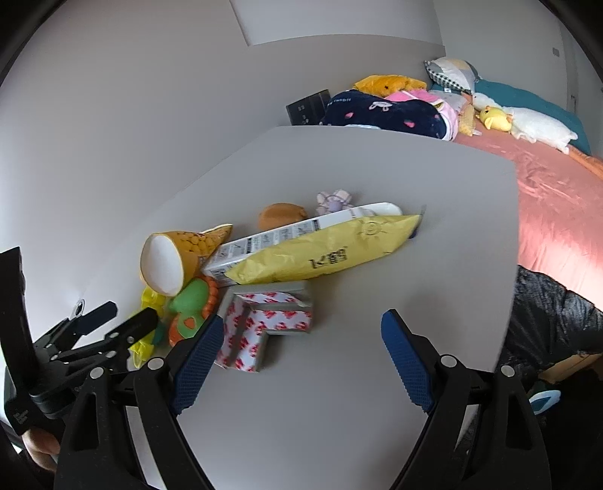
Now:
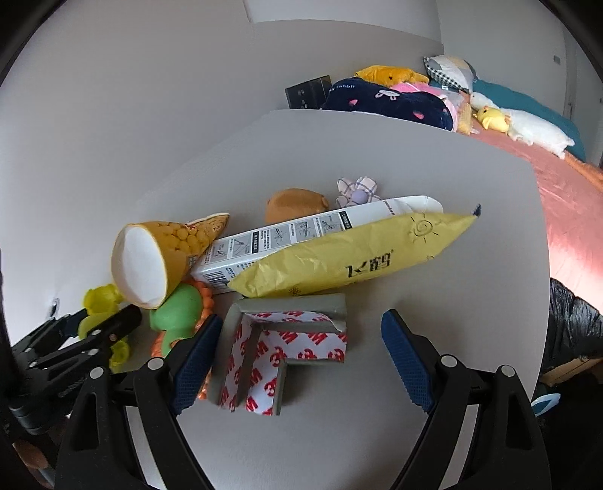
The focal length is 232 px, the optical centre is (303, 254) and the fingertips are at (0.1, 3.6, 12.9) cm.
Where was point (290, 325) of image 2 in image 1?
[270, 306]
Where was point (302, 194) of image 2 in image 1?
[285, 207]
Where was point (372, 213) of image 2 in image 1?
[338, 219]
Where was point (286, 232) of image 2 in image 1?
[271, 237]
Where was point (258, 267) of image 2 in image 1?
[246, 261]
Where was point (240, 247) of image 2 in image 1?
[237, 249]
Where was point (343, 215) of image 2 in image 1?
[314, 223]
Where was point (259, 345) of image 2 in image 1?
[248, 320]
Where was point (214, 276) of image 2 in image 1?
[219, 272]
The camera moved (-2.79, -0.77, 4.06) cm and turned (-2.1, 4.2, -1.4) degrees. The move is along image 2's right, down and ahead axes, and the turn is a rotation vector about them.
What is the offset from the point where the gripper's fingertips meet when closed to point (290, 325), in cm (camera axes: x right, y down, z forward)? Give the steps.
Same point in image 1: (270, 306)
Lens distortion: small
Corrected for the turn = (270, 306) rotated by (2.1, -4.2, 1.4) degrees = (252, 297)
Parallax in x = 252 - 290 = -38 px
Pixels from centre = 252 - 303 = -51 px
Depth = (focal length × move right - pixels from centre × move ahead) / parallax = (232 × (-2.79) - (-51) × 4.06) / (-38) = (-647.28 - (-207.06)) / (-38) = -440.22 / (-38) = 11.6 cm
Right of the camera ≈ -0.7 cm
Down from the camera ≈ 3.7 cm
From the fingertips = (right, down, depth) - fingertips = (-0.7, 3.7, 11.6) - (0.1, 3.6, 12.9) = (-0.8, 0.1, -1.3) cm
Between the fingers? yes
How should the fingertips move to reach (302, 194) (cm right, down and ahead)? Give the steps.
Same point in image 1: (285, 207)
Lens distortion: small
Corrected for the turn = (285, 207) rotated by (2.1, -4.2, 1.4) degrees = (269, 197)
Parallax in x = 269 - 302 = -33 px
Pixels from centre = 269 - 303 = -34 px
Depth = (focal length × move right - pixels from centre × move ahead) / parallax = (232 × (-2.79) - (-34) × 4.06) / (-33) = (-647.28 - (-138.04)) / (-33) = -509.24 / (-33) = 15.4 cm
Right of the camera = (x - centre x) × depth / focal length = (302 - 303) × 15.4 / 232 = -0.1 cm
Down from the camera = (y - centre y) × depth / focal length = (194 - 254) × 15.4 / 232 = -4.0 cm
From the fingertips = (right, down, depth) - fingertips = (-0.1, -4.0, 15.4) - (0.1, 3.6, 12.9) = (-0.2, -7.6, 2.5) cm
Between the fingers? no
